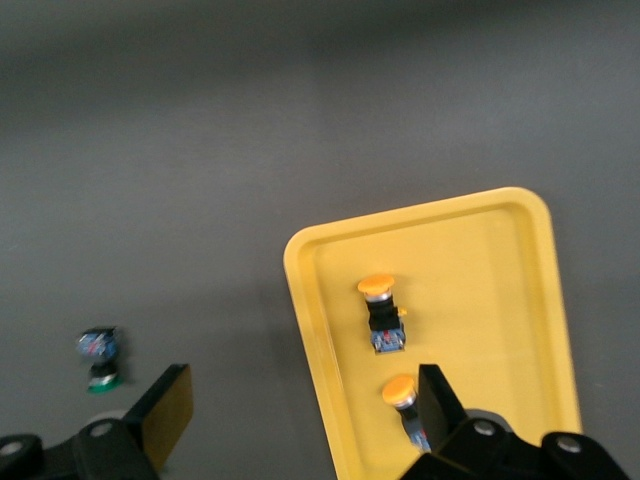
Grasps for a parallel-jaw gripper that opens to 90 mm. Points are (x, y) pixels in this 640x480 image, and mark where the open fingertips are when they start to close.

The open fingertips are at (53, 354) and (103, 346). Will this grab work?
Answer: No

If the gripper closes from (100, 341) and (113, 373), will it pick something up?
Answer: No

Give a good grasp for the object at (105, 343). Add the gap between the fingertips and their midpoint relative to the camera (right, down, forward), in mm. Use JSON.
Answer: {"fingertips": [[77, 344], [128, 334]], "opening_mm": 81, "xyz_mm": [-288, 128, 503]}

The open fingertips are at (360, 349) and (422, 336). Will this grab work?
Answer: Yes

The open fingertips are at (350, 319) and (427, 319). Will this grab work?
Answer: Yes

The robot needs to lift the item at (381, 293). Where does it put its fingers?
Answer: [[360, 315], [414, 304]]

